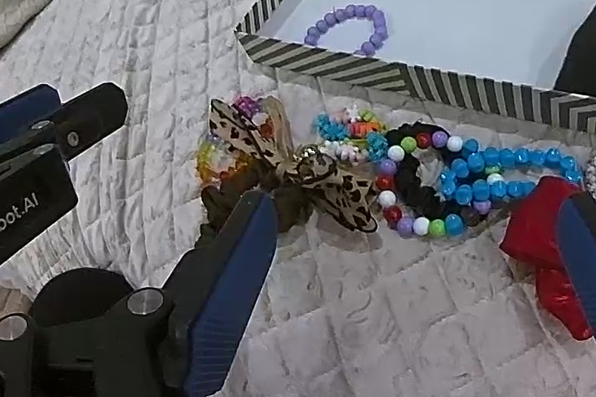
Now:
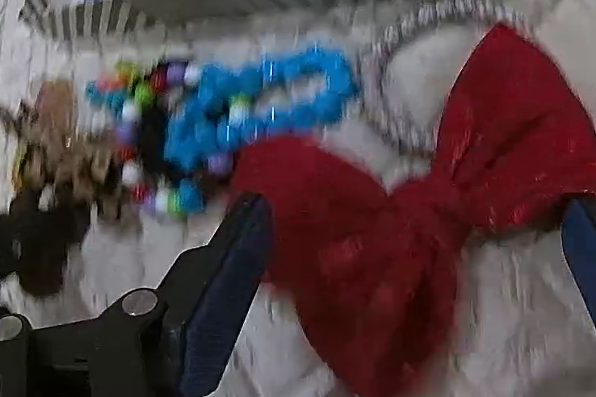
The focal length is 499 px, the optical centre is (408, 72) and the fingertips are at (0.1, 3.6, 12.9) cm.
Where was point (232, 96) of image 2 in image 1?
[492, 166]
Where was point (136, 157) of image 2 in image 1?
[392, 188]
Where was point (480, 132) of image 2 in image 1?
out of view
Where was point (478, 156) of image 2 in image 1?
out of view
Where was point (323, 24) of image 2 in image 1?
[555, 137]
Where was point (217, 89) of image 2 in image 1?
[484, 158]
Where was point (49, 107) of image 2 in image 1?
[266, 122]
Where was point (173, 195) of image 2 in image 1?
[436, 222]
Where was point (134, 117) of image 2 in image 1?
[399, 159]
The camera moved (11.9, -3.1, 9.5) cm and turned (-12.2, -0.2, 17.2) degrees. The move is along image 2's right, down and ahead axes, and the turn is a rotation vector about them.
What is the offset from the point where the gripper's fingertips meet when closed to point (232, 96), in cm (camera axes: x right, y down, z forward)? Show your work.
Same point in image 1: (492, 166)
Lens distortion: small
Without the rotation = (492, 166) rotated by (12.2, 0.2, -17.2) degrees = (501, 31)
Shift in x = 501 - 232 = 269 px
Pixels from centre = 501 - 408 = 93 px
Depth = (focal length * move right - pixels from centre * move ahead) / shift = (499 * 11.9 - 93 * 9.5) / 269 = (5938.1 - 883.5) / 269 = 5054.6 / 269 = 18.8 cm
Right of the camera: about -6.9 cm
Down from the camera: about 0.9 cm
Offset = (right, down, depth) - fingertips = (-6.9, 0.9, 18.8) - (0.1, 3.6, 12.9) = (-7.0, -2.7, 5.9) cm
Would closing now pinch that exact spot? no
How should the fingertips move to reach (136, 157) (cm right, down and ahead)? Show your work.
Same point in image 1: (392, 188)
Lens distortion: too large to triangulate
Estimated depth: about 18.8 cm
Right of the camera: about -11.6 cm
Down from the camera: about 3.6 cm
Offset = (right, down, depth) - fingertips = (-11.6, 3.6, 18.8) - (0.1, 3.6, 12.9) = (-11.7, 0.0, 5.9) cm
Would closing now pinch that exact spot? no
